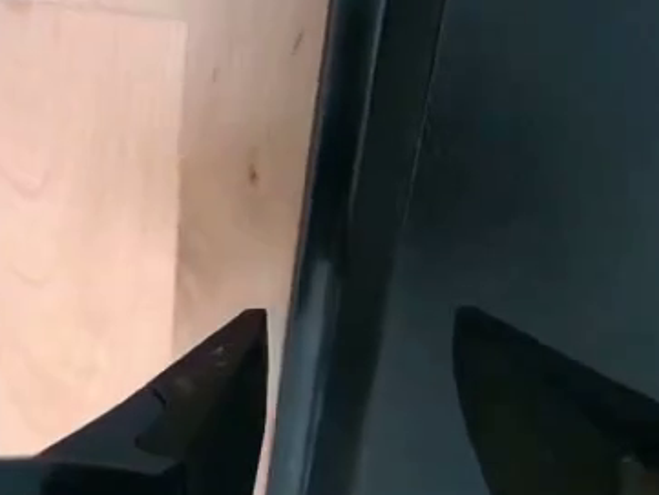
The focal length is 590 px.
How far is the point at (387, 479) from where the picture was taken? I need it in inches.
5.7 inches

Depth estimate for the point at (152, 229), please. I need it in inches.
4.9 inches

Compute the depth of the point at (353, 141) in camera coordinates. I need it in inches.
4.5 inches

